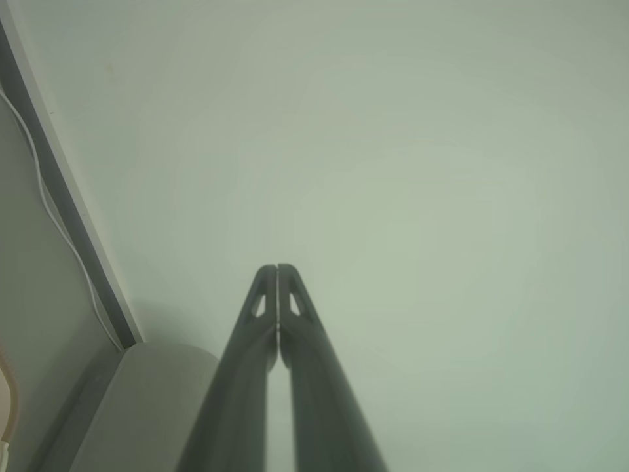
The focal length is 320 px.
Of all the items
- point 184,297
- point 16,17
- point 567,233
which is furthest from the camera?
point 184,297

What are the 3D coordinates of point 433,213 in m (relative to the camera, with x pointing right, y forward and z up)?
(0.230, 0.654, 0.044)

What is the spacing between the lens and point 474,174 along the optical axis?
609 millimetres

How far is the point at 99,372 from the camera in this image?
0.644 meters

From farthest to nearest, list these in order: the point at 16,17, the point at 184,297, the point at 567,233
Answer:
the point at 184,297
the point at 567,233
the point at 16,17

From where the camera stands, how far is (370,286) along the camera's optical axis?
0.757 m

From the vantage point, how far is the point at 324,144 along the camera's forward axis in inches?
23.13

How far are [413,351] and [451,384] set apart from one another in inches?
6.68

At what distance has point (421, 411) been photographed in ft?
3.226

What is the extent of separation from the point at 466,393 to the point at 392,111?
2.573 feet

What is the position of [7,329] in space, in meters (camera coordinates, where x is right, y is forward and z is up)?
(-0.527, 0.493, -0.163)

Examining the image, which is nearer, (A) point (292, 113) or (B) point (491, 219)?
(A) point (292, 113)

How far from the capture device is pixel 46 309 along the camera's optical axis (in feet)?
1.913

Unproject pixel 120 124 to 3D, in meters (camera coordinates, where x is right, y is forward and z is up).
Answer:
(-0.361, 0.555, 0.208)

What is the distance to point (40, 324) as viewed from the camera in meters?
0.566

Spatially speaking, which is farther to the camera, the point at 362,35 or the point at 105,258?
the point at 105,258

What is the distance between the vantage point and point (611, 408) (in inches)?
35.53

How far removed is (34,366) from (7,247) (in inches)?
9.10

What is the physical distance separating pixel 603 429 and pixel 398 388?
0.585 meters

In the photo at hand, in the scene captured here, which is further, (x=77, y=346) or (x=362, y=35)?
(x=77, y=346)

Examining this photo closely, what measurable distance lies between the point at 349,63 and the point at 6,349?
2.459ft

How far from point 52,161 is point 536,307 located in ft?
3.477

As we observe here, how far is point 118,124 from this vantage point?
555 millimetres
